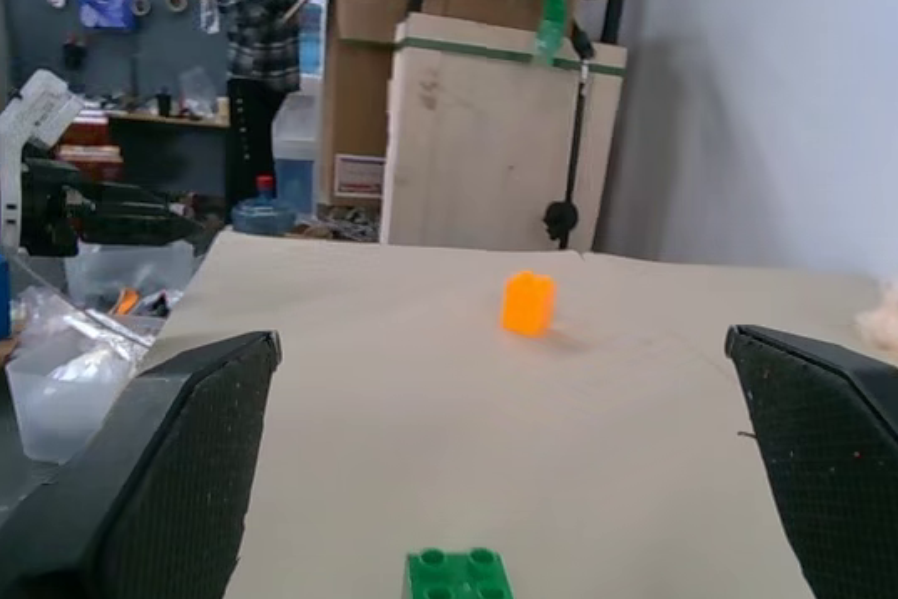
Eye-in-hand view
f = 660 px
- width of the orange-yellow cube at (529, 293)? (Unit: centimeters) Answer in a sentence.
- A grasp on the orange-yellow cube at (529, 293) requires a jaw opening of about 3.9 centimeters.
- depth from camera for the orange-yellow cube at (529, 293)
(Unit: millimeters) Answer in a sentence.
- From where the picture was taken, the orange-yellow cube at (529, 293) is about 508 millimeters away.
